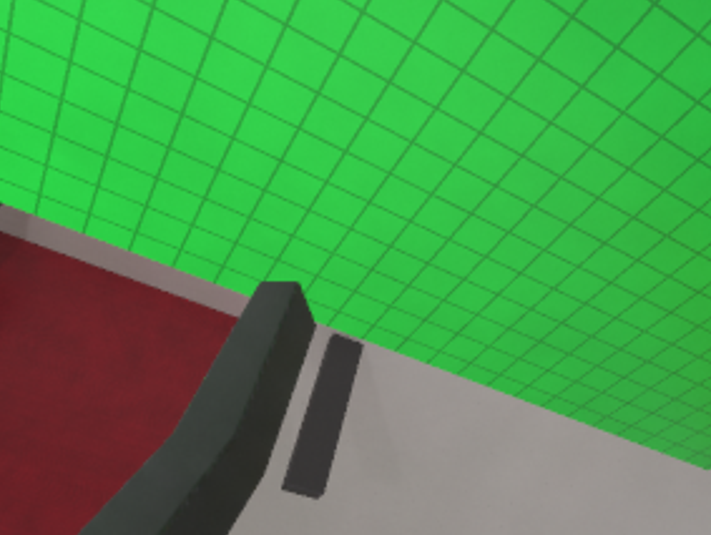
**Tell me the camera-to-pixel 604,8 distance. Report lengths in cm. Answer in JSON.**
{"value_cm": 21}

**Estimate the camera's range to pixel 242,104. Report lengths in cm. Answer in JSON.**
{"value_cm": 29}

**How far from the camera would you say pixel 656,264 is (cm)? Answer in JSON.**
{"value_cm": 30}

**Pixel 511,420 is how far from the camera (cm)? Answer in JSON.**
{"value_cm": 219}

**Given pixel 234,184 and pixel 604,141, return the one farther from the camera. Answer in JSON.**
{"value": "pixel 234,184"}

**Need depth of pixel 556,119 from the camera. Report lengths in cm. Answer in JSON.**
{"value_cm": 25}

